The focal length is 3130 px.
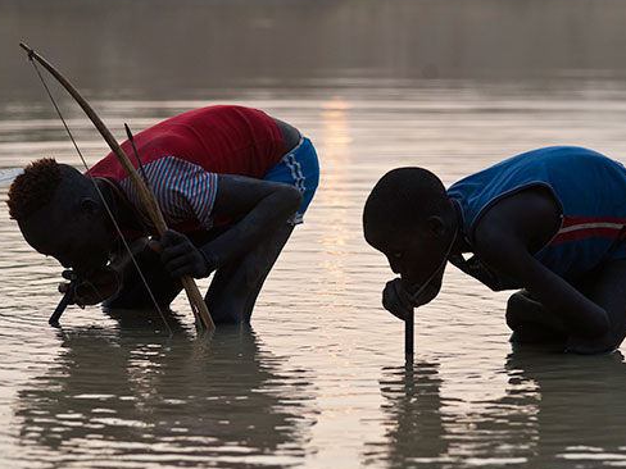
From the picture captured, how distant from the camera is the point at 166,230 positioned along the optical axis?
43.6ft

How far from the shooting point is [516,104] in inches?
1439

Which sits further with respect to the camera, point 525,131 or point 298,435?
point 525,131

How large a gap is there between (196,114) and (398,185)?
8.25ft

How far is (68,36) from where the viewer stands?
214 feet

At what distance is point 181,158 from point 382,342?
118 cm

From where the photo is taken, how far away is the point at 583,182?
12350mm

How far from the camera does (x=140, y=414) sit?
1125 cm

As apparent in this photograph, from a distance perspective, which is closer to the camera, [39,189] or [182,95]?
[39,189]

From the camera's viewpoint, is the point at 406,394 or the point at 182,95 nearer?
the point at 406,394

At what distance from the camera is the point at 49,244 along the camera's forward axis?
42.6ft

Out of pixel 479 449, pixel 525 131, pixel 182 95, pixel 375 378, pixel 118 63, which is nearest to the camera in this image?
pixel 479 449

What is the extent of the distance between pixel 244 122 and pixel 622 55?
38900 millimetres

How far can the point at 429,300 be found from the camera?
12.5 m

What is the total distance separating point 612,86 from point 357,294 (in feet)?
86.2

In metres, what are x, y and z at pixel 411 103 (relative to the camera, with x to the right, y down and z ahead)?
(1.15, -1.54, 36.59)

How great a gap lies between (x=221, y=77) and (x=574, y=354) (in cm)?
3225

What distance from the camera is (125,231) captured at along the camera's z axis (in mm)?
13852

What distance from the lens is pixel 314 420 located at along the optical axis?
36.1 feet

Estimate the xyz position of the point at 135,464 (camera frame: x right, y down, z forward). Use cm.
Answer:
(-57, 73, 996)

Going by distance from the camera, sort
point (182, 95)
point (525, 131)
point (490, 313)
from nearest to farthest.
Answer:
point (490, 313) < point (525, 131) < point (182, 95)

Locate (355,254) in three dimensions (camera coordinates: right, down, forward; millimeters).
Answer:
(239, 111, 17376)

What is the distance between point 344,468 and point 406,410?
1.41m
